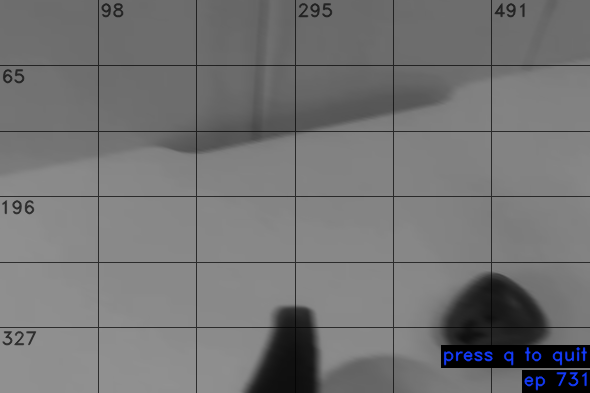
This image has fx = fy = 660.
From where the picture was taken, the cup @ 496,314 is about 23.0 inches away.
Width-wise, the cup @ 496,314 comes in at 3.3 inches.
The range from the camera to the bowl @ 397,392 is 19.2 inches.
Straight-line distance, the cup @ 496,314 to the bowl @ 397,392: 5.7 inches.
